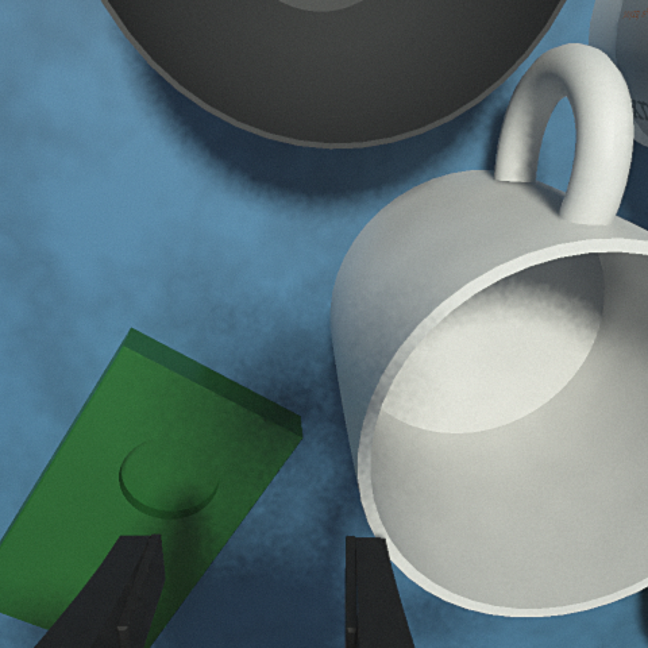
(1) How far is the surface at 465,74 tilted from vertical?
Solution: Approx. 11°.
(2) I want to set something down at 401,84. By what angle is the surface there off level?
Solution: Approx. 60°.
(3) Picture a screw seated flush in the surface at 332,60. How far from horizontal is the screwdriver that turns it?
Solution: Approx. 44°.
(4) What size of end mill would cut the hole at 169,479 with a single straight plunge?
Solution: Approx. 3 cm.
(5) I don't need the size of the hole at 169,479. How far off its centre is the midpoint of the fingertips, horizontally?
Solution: Approx. 3 cm.
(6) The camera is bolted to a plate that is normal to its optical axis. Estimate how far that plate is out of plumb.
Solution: Approx. 67°.
